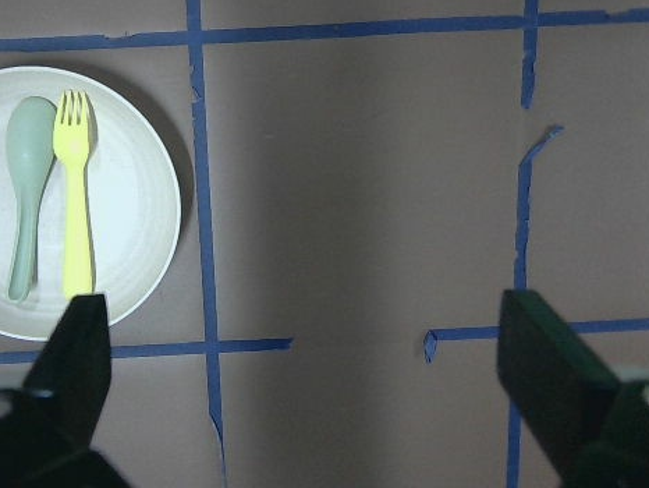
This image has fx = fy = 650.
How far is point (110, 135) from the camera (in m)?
0.48
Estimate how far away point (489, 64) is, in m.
0.47
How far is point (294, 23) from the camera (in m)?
0.46
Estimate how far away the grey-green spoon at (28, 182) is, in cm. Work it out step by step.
True size ~ 15.1 cm
Edges: (25, 297), (31, 98)
Size in the image = sqrt((31 - 25)**2 + (297 - 98)**2) = 199 px
Depth = focal length * true size / size in the image = 650 * 15.1 / 199 = 49.3 cm
